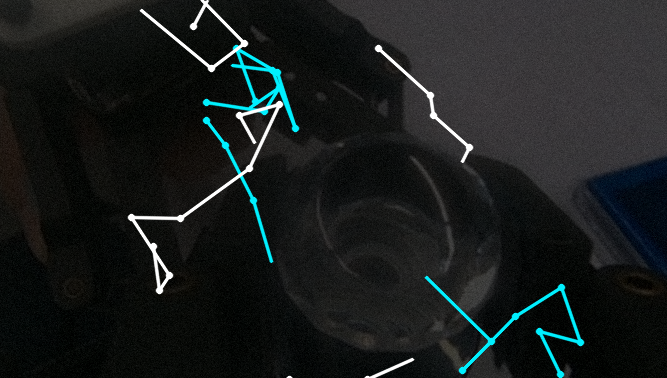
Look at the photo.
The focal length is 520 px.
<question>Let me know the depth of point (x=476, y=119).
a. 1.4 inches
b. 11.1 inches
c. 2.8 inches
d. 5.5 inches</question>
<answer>b.</answer>
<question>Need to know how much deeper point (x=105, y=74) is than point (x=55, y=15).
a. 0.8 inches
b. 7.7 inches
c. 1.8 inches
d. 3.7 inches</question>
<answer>c.</answer>
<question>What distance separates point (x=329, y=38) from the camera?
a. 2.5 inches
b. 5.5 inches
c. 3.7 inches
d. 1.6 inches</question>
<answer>b.</answer>
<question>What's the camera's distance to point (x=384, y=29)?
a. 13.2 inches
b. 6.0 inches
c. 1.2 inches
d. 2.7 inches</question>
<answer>a.</answer>
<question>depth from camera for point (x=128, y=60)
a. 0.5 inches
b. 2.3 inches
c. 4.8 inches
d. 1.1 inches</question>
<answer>c.</answer>
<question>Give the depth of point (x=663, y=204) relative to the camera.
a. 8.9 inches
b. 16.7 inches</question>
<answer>a.</answer>
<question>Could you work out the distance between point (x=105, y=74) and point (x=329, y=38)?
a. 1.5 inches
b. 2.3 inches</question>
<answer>b.</answer>
